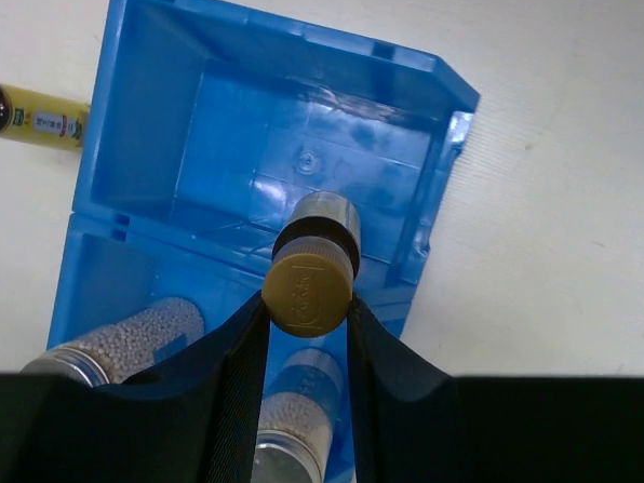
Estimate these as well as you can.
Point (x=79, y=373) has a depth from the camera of 25 cm.
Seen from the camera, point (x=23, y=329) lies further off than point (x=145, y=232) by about 15 cm.
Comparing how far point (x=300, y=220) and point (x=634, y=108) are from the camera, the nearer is point (x=300, y=220).
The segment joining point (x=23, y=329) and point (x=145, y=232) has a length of 26 cm.
